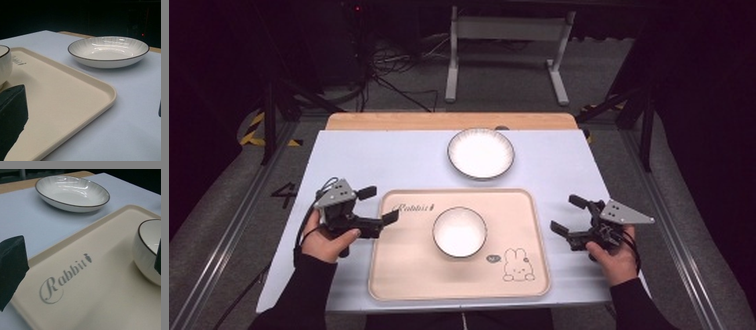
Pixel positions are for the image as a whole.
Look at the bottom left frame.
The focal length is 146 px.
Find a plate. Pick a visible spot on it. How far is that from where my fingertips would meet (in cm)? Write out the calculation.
Where the fingertips would meet: pixel (87, 243), depth ≈ 10.8 cm
Plate: pixel (72, 192), depth ≈ 40.8 cm
Forward = object depth - fingertip depth = 40.8 - 10.8 = 30.0 cm
Right of the fingertips ≈ -2.8 cm
Down from the fingertips ≈ -15.6 cm
Distance = √(forward² + right² + down²) = √(30.0² + (-2.8)² + (-15.6)²) = 33.9 cm
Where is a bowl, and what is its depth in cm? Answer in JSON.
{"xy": [154, 236], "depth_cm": 23.1}
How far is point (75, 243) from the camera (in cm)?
25.5
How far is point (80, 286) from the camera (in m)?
0.193
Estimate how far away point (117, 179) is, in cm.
59.3
